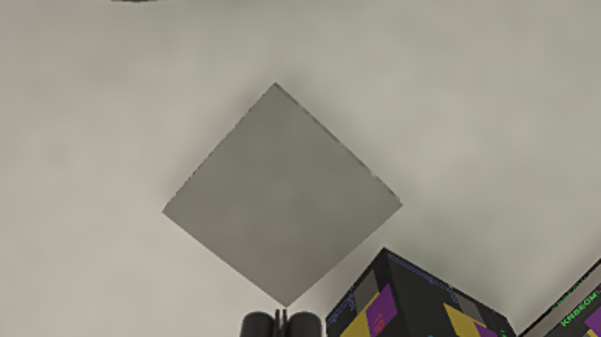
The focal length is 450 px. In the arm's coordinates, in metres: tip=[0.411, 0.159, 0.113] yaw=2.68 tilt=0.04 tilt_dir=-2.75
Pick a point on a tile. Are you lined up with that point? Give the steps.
Tile: pixel (281, 198)
Where the gripper would land: (288, 222)
Gap right in the image ≈ -0.003 m
Gap up in the image ≈ 0.010 m
Image right, in the arm's axes = (cos(yaw), sin(yaw)) = (cos(2.68), sin(2.68)) = (-0.895, 0.445)
Image up, in the arm's axes = (-sin(yaw), cos(yaw)) = (-0.445, -0.895)
Move = gap right * image right + gap up * image up = -0.003 * (-0.895, 0.445) + 0.010 * (-0.445, -0.895) = (-0.002, -0.010) m
Target = tip + move = (0.411, 0.159) + (-0.002, -0.010) = (0.409, 0.149) m
Length of the move = sqrt((-0.002)^2 + (-0.010)^2) = 0.010 m
Lined up (within 0.02 m)? 0.010 < 0.02, so yes
